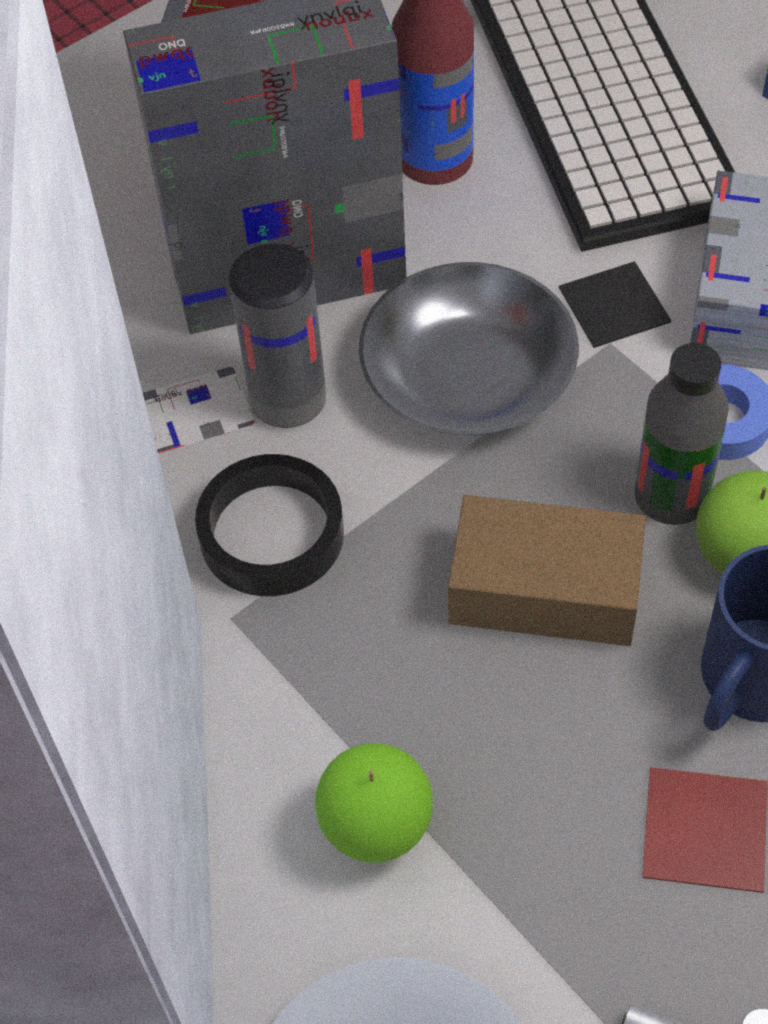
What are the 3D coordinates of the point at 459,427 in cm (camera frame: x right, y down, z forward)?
(5.1, -5.7, 115.7)

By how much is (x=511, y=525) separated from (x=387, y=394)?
0.488 ft

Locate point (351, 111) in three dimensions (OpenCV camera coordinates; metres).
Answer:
(-0.021, -0.253, 1.092)

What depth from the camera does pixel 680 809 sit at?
3.325 feet

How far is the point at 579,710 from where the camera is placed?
1054 mm

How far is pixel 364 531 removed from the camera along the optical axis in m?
1.130

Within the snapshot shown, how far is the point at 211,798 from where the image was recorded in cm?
103.2

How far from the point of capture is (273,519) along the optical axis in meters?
1.139

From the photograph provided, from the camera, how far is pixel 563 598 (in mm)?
1043

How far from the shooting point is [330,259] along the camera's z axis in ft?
3.939

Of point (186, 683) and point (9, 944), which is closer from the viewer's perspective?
point (9, 944)

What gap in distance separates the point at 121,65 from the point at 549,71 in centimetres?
34.1

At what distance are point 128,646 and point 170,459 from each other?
1.399 ft

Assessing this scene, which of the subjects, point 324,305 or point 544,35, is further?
point 544,35

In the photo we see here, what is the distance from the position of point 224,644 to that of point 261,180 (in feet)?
0.986

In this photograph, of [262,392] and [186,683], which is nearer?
[186,683]

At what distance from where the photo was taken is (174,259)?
3.807 ft
